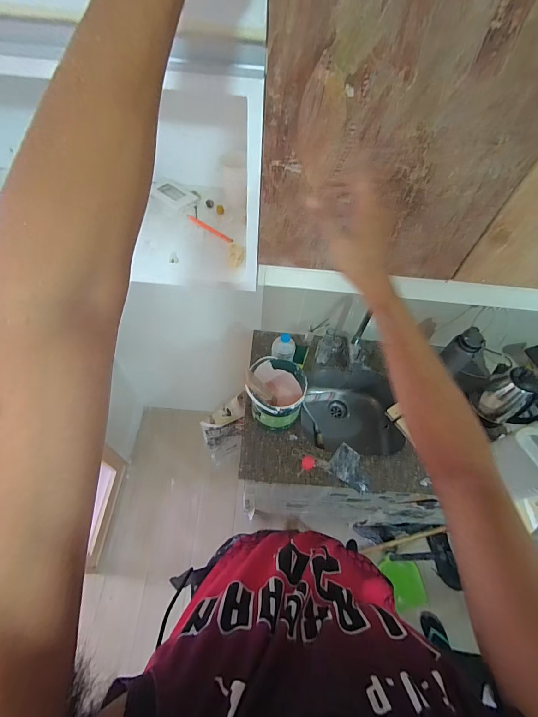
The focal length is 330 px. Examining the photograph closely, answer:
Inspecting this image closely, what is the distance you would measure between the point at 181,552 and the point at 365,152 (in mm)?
1927

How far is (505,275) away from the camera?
625 mm

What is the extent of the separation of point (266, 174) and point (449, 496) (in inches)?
19.25

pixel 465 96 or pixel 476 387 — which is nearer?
pixel 465 96

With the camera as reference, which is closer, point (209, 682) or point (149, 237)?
point (209, 682)

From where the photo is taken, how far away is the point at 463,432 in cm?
37.5

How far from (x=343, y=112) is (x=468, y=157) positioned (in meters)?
0.184

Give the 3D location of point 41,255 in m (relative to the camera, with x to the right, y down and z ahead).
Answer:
(-0.134, -0.060, 0.195)

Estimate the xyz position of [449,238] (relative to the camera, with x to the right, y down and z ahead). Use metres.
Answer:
(0.305, -0.203, 0.562)

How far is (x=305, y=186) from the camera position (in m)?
0.497

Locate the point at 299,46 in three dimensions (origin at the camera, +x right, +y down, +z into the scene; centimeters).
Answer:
(3.4, -34.4, 36.6)

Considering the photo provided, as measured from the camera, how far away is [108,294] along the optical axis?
227 millimetres

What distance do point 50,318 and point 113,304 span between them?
0.150 ft

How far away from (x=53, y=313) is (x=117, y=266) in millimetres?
59

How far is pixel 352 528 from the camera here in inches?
70.23

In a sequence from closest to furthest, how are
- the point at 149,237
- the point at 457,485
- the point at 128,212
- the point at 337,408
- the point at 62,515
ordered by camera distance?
the point at 62,515 < the point at 128,212 < the point at 457,485 < the point at 149,237 < the point at 337,408

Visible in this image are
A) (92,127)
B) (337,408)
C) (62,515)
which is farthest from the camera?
(337,408)

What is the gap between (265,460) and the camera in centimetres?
111.2

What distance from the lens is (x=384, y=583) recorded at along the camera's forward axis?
533 mm

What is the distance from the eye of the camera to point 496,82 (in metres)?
0.382

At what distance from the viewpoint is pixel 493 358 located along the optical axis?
135.8 cm

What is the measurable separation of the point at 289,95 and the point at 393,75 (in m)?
0.120

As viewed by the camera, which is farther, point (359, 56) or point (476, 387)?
point (476, 387)
